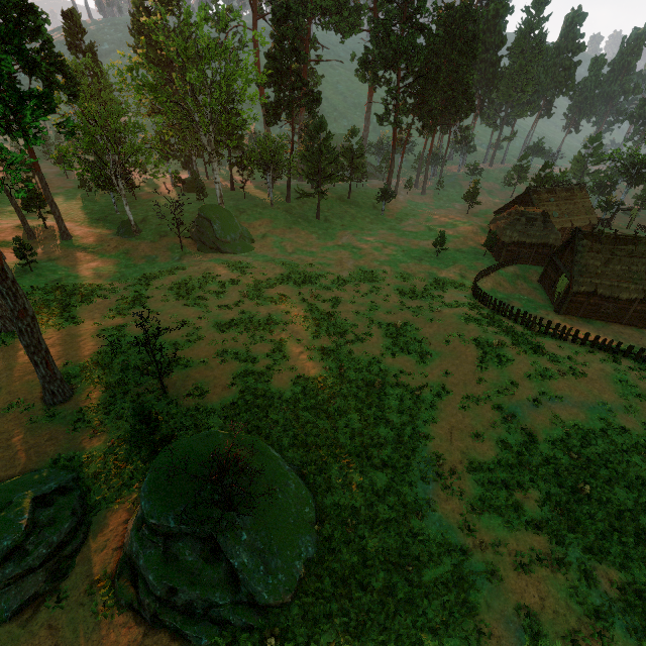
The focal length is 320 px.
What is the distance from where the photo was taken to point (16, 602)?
11.2 meters

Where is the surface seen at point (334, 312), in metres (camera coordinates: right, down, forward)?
(1.07, -0.98, 29.86)

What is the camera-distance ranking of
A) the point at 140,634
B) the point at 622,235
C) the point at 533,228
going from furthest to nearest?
the point at 533,228 → the point at 622,235 → the point at 140,634

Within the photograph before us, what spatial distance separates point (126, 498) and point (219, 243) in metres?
32.0

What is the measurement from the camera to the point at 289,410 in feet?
64.1

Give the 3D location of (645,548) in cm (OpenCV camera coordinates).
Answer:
(1367, 956, 1369)

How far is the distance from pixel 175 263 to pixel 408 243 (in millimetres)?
31650

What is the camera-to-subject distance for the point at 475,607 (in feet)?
39.6

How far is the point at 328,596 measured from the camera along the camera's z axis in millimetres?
12172

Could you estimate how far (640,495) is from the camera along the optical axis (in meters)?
15.8

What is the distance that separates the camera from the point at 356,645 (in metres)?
11.2

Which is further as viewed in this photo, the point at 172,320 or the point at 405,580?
the point at 172,320

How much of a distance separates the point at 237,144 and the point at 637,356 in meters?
57.3

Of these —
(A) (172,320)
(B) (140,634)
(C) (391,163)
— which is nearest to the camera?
(B) (140,634)

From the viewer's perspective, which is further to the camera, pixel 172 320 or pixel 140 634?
pixel 172 320

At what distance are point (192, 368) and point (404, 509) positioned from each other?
51.1ft

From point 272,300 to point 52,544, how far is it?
2205 cm

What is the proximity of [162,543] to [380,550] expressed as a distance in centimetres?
854

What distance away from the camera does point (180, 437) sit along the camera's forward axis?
17469mm

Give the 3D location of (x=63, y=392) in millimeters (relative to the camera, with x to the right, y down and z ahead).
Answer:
(-15377, 4091, 19109)

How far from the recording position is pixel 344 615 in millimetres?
11812

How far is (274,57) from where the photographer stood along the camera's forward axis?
41375 millimetres

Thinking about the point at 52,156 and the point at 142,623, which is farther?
the point at 52,156
